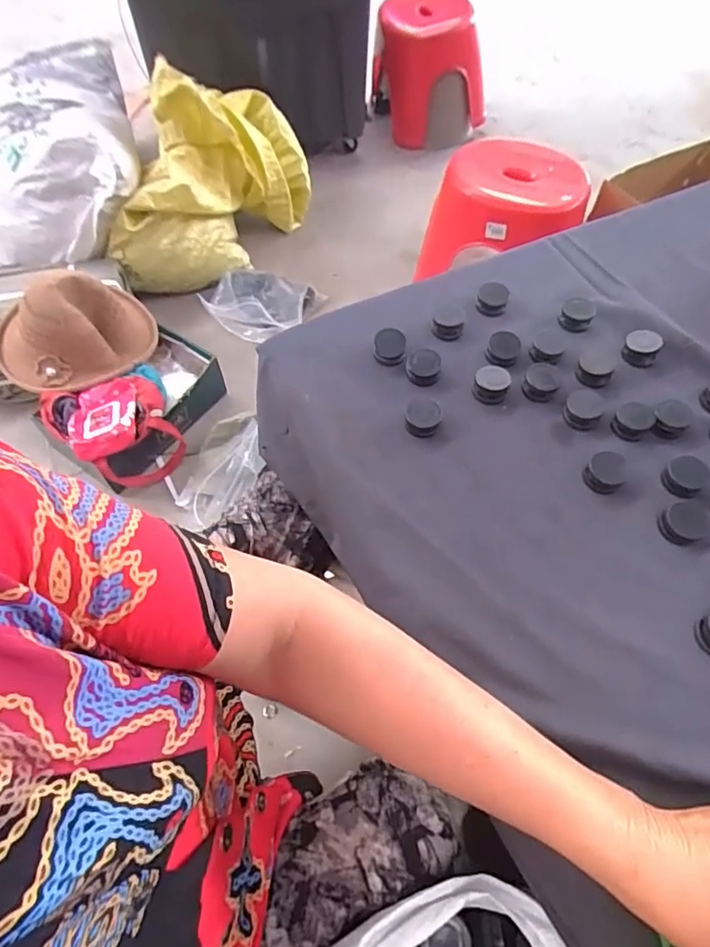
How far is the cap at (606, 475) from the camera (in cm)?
47.7
